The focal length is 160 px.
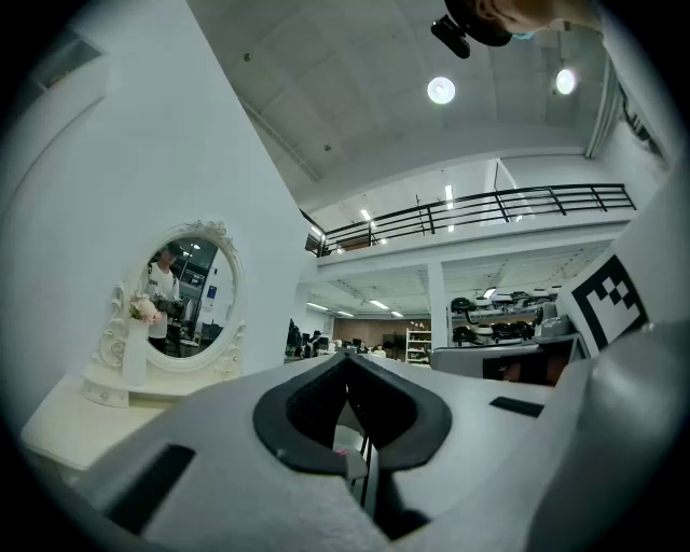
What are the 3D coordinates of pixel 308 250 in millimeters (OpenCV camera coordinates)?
(-843, -547, 3745)

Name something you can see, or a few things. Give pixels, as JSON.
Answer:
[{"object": "mirror", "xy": [184, 290]}]

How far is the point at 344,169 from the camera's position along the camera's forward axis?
4291 millimetres

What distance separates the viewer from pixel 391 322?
6.468 metres

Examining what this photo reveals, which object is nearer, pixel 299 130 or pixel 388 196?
pixel 299 130

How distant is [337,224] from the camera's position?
569.0 cm

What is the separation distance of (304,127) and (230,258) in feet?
14.771

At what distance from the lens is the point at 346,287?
14.719 feet

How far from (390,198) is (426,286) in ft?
9.992

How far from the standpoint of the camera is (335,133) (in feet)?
11.123

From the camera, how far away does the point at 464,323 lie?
204.5 centimetres

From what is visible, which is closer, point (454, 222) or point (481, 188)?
point (454, 222)

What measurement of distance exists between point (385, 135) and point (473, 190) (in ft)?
10.044

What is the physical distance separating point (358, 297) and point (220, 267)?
432.4 cm

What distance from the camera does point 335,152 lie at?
3.886 meters

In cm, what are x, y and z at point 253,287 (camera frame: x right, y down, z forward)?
(-51.5, 7.7, 85.1)

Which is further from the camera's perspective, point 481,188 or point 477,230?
point 481,188

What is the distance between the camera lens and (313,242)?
3.859m
